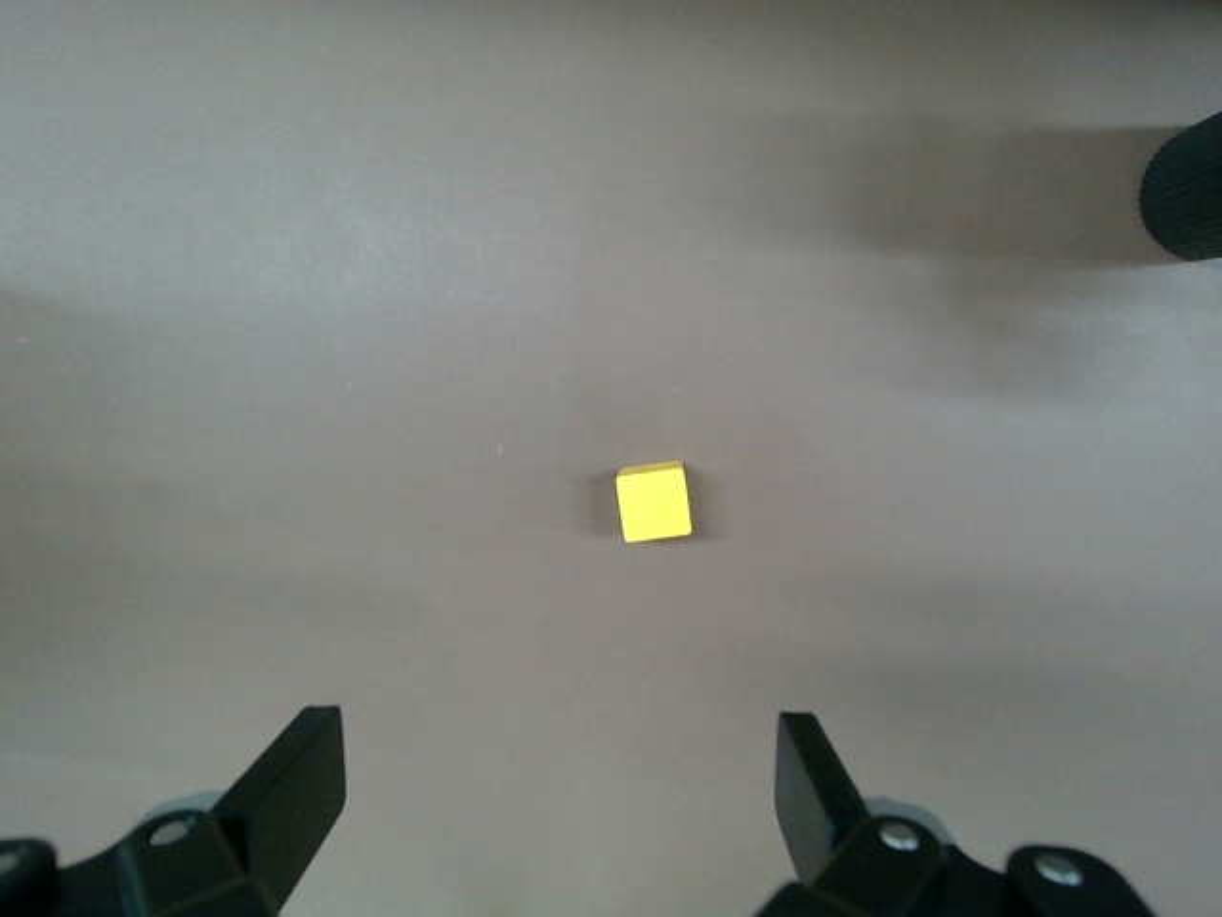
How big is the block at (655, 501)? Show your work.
Physical size ≈ 5.5 cm
Endpoints: (615, 505), (691, 498)
Size in the image = √((691 − 615)² + (505 − 498)²) = 76 px
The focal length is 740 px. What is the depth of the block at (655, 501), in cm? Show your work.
Distance = focal length × physical size ÷ size in the image = 740 × 5.5 ÷ 76 = 53.6 cm
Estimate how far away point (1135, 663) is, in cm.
57.8
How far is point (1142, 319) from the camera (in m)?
0.551
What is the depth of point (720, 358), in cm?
57.5
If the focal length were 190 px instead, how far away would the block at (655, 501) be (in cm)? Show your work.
Distance = focal length × physical size ÷ size in the image = 190 × 5.5 ÷ 76 = 13.8 cm
